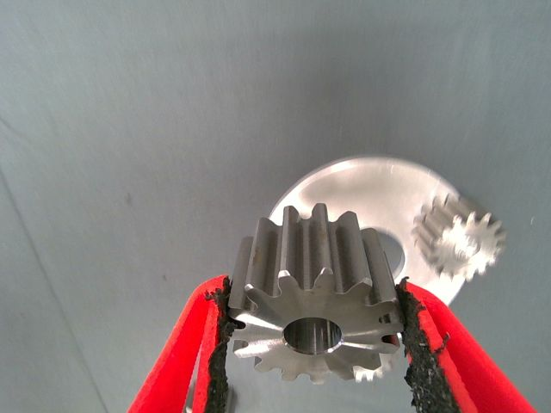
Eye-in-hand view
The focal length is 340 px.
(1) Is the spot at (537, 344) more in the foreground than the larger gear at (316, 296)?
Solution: No
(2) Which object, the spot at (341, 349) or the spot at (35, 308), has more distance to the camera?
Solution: Given the spot at (341, 349) and the spot at (35, 308), the farther one from the lens is the spot at (35, 308).
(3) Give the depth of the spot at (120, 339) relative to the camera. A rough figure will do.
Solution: The spot at (120, 339) sits 10 in from the camera.
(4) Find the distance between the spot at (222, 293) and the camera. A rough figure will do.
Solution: The spot at (222, 293) appears at a camera distance of 3 in.
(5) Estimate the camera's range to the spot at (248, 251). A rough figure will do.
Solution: The distance between the camera and the spot at (248, 251) comes out to 4 in.
